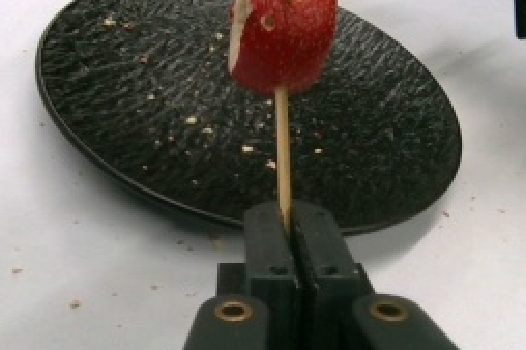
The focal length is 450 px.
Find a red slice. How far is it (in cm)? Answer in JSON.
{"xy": [284, 1], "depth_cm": 9.0}
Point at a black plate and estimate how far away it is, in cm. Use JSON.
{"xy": [133, 73], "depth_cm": 21.9}
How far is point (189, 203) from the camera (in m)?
0.16
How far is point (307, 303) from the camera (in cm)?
8.0
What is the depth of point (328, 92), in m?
0.25
